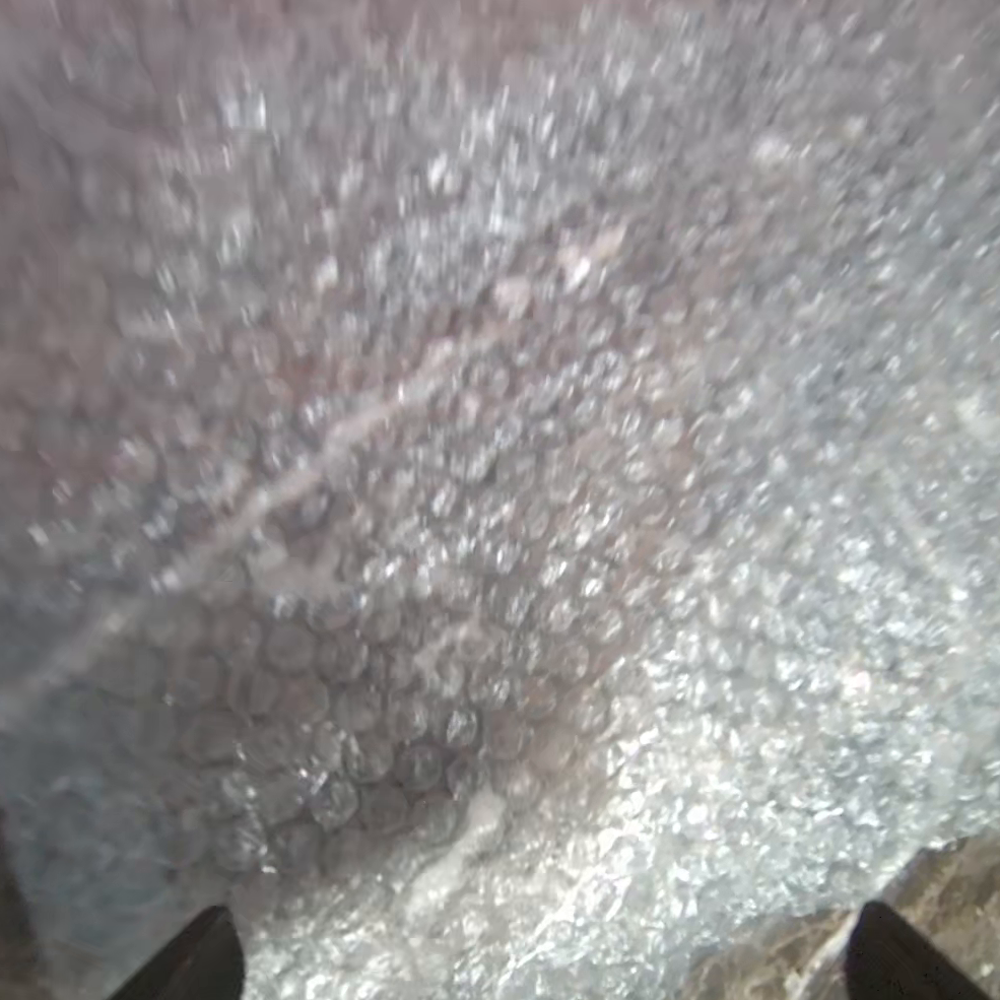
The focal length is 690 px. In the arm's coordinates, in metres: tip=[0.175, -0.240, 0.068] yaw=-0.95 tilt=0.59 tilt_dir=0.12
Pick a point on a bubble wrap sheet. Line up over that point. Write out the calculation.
Bubble wrap sheet: at (492, 376)
Going straight down, the gripper lands at: (458, 808)
Offset right in the image: about 0.008 m
Offset up in the image: about 0.092 m
Image right, in the arm's axes = (cos(yaw), sin(yaw)) = (cos(-0.95), sin(-0.95)) = (0.582, -0.813)
Image up, in the arm's axes = (-sin(yaw), cos(yaw)) = (0.813, 0.582)
Move = offset right * image right + offset up * image up = 0.008 * (0.582, -0.813) + 0.092 * (0.813, 0.582) = (0.079, 0.047) m
Goal = tip + move = (0.175, -0.240) + (0.079, 0.047) = (0.254, -0.193) m
Distance to move = sqrt(0.079^2 + 0.047^2) = 0.092 m
Lined up to begin with (within 0.02 m)? 0.092 >= 0.02, so no
